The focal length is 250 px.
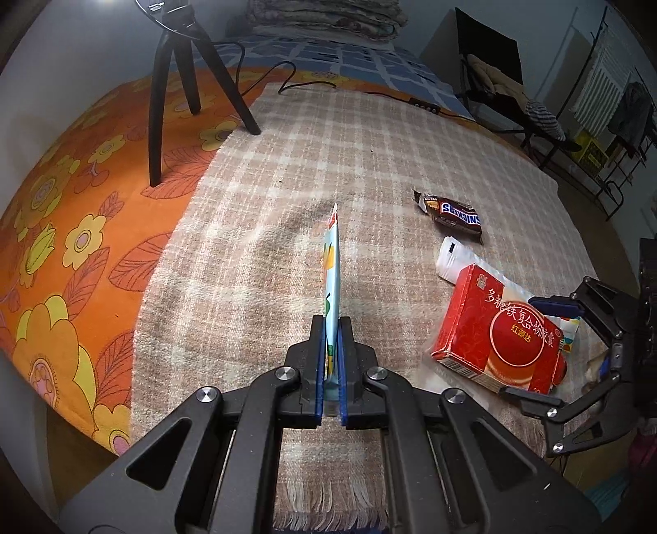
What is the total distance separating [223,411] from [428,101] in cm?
70.2

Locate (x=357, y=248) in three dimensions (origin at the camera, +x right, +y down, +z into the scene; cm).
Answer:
(2.1, -0.8, 19.4)

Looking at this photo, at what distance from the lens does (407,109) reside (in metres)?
0.352

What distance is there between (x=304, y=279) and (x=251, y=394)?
10.9cm

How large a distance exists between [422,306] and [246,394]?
14.5 cm

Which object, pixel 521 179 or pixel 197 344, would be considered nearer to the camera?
pixel 197 344

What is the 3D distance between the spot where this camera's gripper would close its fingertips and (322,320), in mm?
19

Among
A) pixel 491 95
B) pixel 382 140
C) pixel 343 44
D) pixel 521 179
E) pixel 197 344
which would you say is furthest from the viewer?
pixel 343 44

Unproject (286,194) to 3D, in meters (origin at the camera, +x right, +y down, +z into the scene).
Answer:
(-0.036, -0.056, 0.210)

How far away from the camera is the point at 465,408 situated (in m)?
0.056

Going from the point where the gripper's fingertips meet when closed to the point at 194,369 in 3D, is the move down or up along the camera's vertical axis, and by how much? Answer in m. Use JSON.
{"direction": "down", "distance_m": 0.032}

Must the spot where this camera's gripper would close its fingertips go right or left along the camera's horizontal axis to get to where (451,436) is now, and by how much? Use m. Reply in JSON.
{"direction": "right", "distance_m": 0.034}

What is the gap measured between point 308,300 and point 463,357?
0.111 meters

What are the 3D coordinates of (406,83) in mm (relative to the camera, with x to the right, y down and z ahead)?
(222, -506, 574)

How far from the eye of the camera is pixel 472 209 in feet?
0.768

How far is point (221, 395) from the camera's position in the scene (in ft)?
0.219

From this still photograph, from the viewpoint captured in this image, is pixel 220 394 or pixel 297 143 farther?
pixel 297 143

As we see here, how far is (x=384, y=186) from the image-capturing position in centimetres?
23.8

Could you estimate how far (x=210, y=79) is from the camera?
0.363m

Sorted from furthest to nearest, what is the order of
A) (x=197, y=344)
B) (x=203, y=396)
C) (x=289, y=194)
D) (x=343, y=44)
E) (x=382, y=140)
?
(x=343, y=44)
(x=382, y=140)
(x=289, y=194)
(x=197, y=344)
(x=203, y=396)

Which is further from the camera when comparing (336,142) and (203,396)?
(336,142)

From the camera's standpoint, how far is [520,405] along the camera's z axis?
145 mm

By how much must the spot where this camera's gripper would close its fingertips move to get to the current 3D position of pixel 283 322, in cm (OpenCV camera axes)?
(-2.9, 0.4, 2.4)

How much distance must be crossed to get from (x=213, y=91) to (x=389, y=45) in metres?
1.032

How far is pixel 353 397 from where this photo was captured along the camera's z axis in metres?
0.070

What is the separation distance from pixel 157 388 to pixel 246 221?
0.139 m

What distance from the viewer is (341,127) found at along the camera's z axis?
28.8cm
